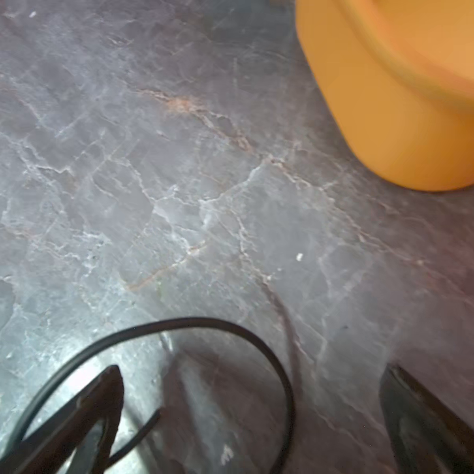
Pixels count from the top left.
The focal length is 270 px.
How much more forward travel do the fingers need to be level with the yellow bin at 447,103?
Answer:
18 millimetres
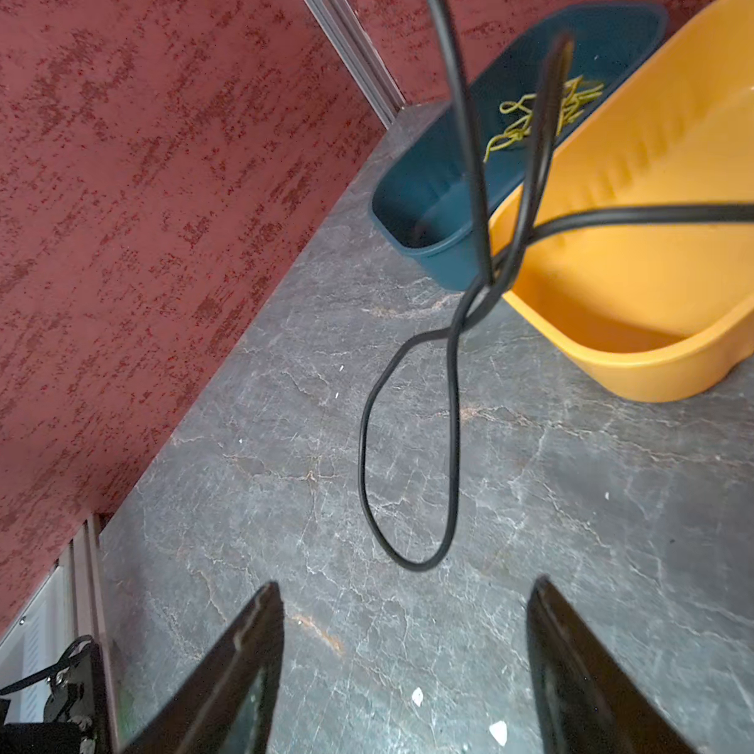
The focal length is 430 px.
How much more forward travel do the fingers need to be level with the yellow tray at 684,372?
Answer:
112 millimetres
